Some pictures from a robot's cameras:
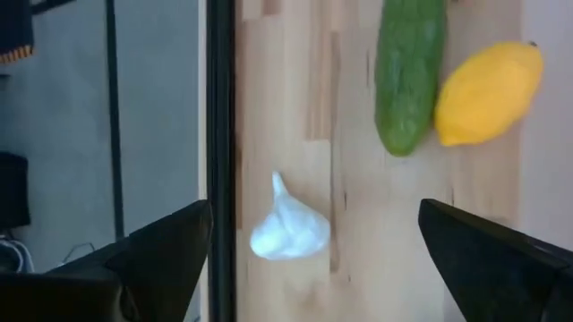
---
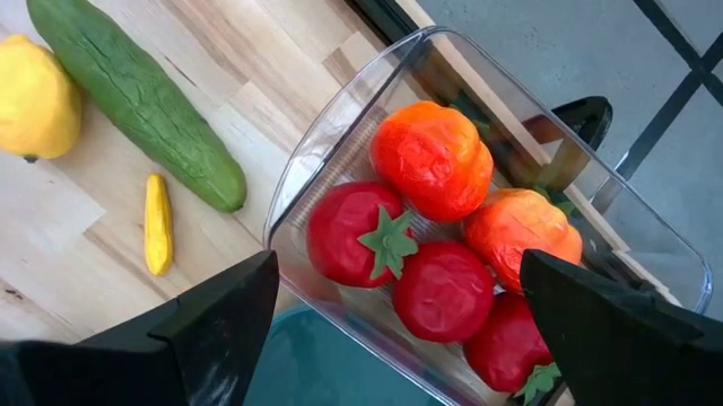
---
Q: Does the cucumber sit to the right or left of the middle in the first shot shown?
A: right
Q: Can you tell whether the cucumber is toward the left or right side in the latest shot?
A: left
